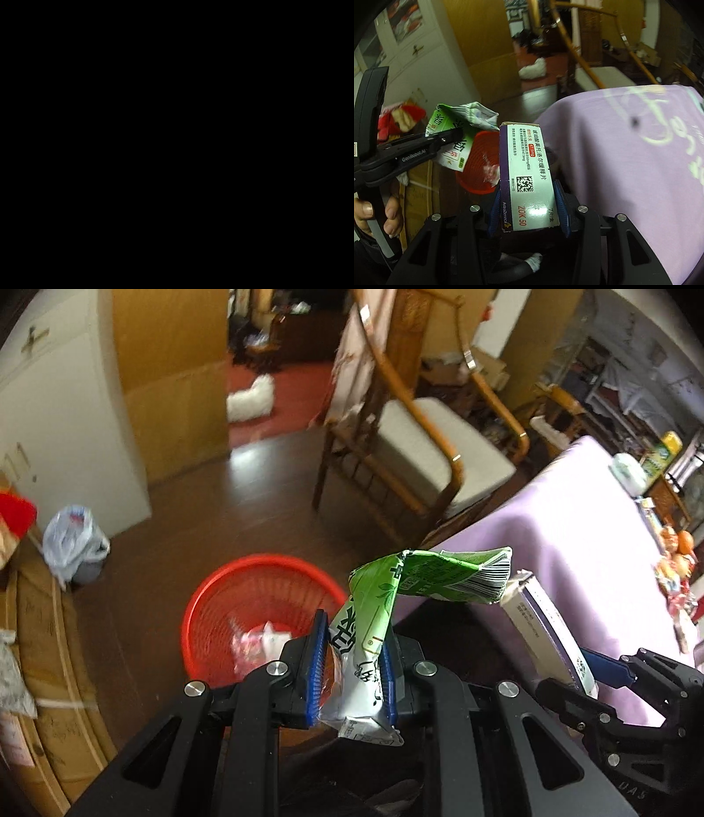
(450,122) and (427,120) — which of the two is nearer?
(450,122)

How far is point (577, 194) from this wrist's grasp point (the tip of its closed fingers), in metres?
0.079

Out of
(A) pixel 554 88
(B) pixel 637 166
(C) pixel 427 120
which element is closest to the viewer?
(B) pixel 637 166

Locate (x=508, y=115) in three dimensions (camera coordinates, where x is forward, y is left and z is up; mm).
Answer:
(1305, 218, 335)

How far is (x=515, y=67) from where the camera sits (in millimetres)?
1296

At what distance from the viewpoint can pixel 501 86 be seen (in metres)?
1.431

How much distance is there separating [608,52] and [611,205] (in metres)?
1.812

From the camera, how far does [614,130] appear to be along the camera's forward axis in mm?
151

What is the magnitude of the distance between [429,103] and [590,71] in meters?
1.220

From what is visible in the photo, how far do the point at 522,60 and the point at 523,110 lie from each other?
1853 mm

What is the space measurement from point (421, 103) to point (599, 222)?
1.341m

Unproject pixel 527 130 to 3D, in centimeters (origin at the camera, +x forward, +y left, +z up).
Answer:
(13.7, 0.3, 1.9)

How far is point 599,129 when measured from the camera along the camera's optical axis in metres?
0.153

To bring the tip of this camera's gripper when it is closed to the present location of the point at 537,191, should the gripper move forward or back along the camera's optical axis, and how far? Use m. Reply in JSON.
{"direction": "back", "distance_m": 0.027}

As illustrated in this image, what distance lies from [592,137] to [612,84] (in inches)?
27.71

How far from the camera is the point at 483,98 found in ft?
4.805

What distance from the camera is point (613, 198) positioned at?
117mm

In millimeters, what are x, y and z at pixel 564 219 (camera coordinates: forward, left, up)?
(75, -22, -44)

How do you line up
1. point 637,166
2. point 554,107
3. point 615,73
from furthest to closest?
point 615,73 > point 554,107 > point 637,166

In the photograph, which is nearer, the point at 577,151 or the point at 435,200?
the point at 577,151

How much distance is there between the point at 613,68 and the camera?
0.719m

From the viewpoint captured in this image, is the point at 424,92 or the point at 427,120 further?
the point at 427,120

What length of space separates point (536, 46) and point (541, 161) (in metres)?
3.243

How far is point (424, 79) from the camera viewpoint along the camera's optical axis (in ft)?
2.303

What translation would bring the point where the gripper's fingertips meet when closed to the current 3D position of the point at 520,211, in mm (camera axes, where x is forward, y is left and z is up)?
(-38, 8, -8)

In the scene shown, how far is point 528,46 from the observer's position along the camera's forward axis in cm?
262.1

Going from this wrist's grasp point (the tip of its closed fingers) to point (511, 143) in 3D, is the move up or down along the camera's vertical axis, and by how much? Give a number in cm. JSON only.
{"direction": "up", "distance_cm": 4.1}
